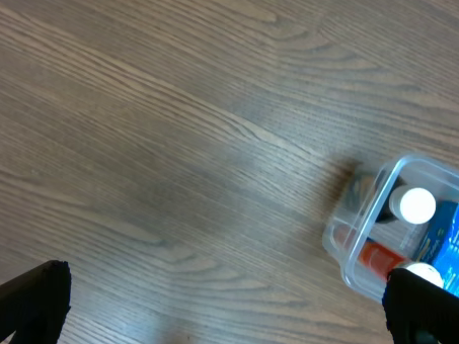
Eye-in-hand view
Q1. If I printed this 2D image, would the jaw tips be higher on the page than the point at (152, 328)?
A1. yes

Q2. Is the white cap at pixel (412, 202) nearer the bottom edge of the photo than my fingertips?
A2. no

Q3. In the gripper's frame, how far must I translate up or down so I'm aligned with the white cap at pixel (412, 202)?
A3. down: 72 mm

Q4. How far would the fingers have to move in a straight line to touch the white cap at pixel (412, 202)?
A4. 225 mm

